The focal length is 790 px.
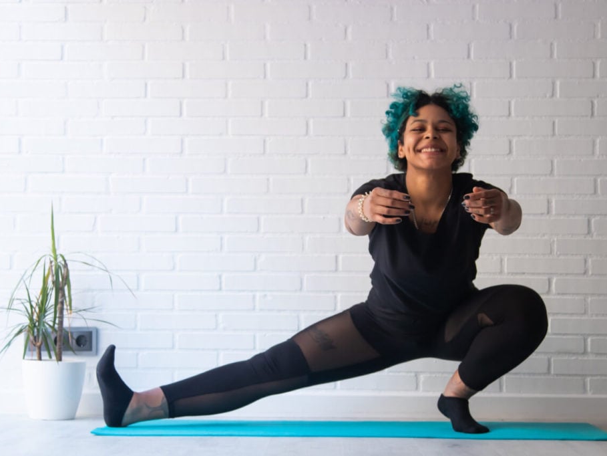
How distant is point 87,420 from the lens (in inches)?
130

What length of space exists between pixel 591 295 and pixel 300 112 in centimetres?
152

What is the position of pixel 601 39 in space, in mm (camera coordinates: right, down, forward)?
(1326, -835, 3525)

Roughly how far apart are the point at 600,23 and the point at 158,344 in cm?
244

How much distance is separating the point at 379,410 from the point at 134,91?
1.81 meters

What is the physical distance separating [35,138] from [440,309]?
2.01 m

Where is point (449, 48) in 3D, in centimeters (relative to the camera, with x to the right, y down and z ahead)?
(65, -80, 354)

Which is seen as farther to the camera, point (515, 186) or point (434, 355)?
point (515, 186)

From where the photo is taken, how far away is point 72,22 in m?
3.60

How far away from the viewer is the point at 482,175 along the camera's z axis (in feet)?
11.6

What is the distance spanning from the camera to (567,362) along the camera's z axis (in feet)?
11.4

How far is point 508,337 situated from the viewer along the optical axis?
2.76 meters

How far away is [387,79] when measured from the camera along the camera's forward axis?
11.6 ft

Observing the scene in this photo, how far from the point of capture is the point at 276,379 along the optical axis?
9.52ft

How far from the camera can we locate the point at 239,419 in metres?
3.40

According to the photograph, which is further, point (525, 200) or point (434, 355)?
point (525, 200)

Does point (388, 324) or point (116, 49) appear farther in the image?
point (116, 49)

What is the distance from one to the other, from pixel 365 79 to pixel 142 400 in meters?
1.70

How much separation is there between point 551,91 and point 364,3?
93 cm

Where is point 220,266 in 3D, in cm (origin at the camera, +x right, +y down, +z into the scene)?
(-37, 17, 355)

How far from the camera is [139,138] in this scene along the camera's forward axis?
11.8 feet
